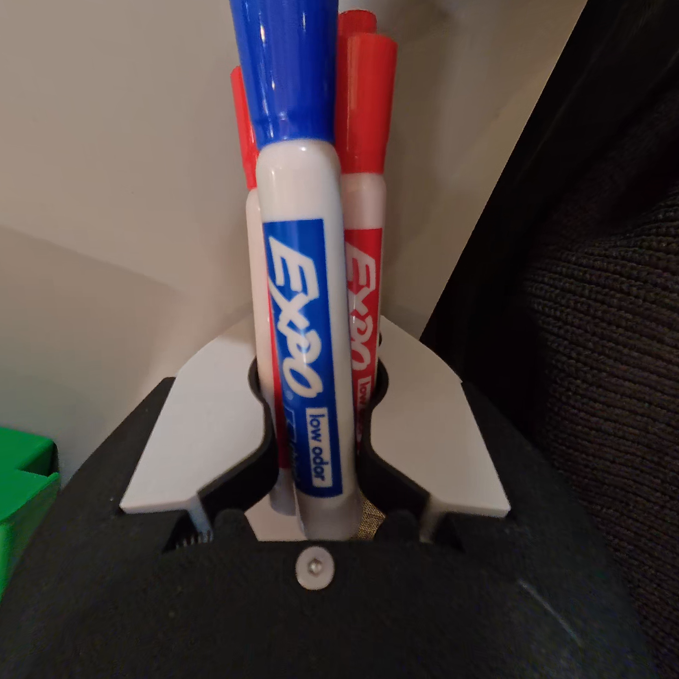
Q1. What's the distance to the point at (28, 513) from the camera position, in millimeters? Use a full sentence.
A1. The point at (28, 513) has a depth from the camera of 109 millimeters.

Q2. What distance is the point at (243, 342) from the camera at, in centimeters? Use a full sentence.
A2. From the viewpoint of this photo, the point at (243, 342) is 10.6 centimeters away.

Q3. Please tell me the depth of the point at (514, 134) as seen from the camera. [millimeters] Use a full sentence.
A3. The point at (514, 134) lies at roughly 135 millimeters from the camera.

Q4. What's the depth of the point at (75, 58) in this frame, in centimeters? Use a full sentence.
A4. The range from the camera to the point at (75, 58) is 11.1 centimeters.

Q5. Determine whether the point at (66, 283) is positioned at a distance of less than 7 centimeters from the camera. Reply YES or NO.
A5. NO

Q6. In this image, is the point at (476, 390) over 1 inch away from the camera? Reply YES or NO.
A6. YES

